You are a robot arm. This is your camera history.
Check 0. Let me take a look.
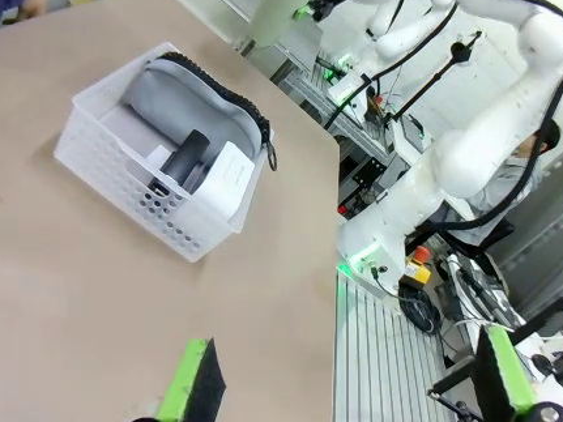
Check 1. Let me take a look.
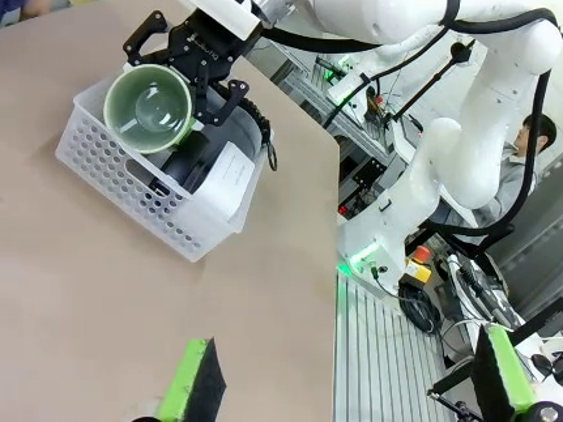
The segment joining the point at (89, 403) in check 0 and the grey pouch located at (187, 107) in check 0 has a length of 15.9 inches.
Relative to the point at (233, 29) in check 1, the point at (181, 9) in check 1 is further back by 23.8 inches.
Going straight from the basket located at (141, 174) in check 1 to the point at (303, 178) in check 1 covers 17.6 inches.
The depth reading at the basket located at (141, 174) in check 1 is 17.9 inches.
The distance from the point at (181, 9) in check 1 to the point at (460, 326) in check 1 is 40.9 inches.
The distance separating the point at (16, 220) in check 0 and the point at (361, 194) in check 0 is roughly 79.5 inches.
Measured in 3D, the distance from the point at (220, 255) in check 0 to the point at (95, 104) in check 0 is 8.9 inches.
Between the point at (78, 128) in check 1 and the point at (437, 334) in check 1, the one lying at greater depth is the point at (437, 334) in check 1.
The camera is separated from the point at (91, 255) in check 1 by 16.4 inches.
